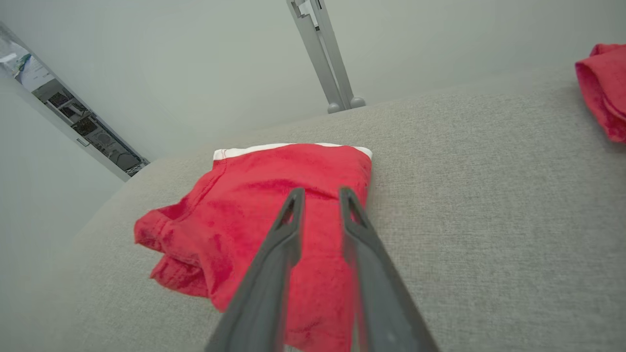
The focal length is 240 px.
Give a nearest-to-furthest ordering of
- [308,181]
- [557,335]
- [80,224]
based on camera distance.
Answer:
[557,335] < [308,181] < [80,224]

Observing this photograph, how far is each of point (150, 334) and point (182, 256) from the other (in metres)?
0.126

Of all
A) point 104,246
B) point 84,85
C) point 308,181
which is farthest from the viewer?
point 84,85

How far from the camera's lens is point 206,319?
0.206 m

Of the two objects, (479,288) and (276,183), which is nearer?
(479,288)

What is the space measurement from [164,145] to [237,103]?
49.7 cm

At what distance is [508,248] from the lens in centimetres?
15.3

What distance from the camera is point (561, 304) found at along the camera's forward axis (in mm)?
124

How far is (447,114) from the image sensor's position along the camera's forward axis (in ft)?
0.897

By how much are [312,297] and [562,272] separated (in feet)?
0.484

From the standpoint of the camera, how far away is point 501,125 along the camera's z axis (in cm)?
22.8

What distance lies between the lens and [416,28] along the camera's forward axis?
0.518 meters

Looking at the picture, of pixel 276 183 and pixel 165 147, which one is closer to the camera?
pixel 276 183

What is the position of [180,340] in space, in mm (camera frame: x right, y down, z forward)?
(-115, 145, 205)

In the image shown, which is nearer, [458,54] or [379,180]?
[379,180]

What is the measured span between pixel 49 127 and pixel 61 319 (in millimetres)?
760

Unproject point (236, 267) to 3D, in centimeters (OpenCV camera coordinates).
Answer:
(-5.2, 6.4, 16.6)

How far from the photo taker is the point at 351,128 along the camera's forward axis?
0.331 meters

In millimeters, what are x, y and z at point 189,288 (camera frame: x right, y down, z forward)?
(-89, 82, 171)

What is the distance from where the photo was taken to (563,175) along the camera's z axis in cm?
17.0

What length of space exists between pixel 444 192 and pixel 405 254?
64mm

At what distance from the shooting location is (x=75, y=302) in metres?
0.311

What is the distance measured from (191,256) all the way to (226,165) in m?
0.121
